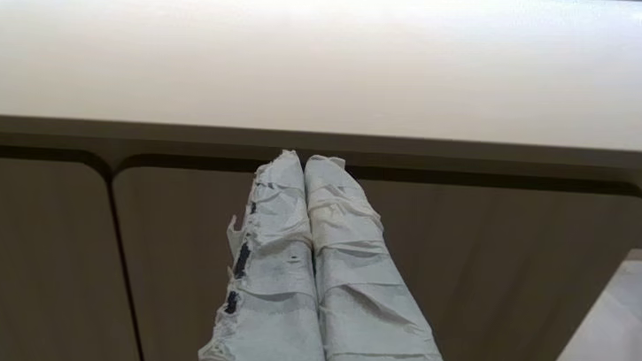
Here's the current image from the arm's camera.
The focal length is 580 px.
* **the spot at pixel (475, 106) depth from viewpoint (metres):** 0.453
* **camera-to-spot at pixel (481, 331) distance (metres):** 0.547
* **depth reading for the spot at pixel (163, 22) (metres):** 0.520
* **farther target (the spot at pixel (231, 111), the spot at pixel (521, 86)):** spot at pixel (521, 86)
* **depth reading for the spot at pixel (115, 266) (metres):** 0.480
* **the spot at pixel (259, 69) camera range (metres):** 0.468
